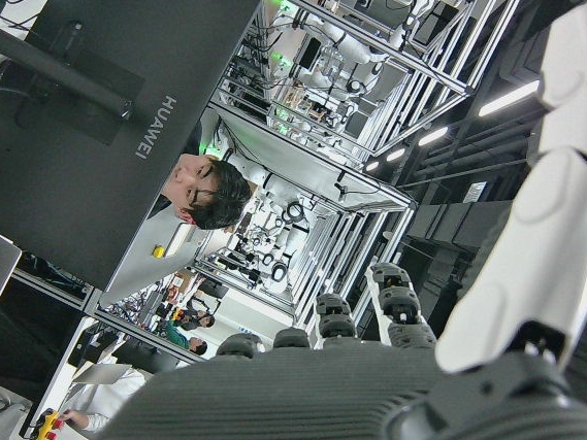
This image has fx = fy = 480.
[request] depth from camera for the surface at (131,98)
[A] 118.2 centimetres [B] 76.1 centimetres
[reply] [B]
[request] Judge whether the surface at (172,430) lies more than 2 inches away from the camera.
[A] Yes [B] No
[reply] [A]
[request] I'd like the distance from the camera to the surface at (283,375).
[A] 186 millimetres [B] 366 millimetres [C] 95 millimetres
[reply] [C]
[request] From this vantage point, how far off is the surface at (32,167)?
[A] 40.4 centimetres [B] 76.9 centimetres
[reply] [B]
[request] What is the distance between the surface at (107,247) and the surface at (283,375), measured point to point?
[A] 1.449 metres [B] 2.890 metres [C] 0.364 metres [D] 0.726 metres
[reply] [D]
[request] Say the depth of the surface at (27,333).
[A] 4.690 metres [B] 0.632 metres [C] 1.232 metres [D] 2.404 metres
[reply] [D]
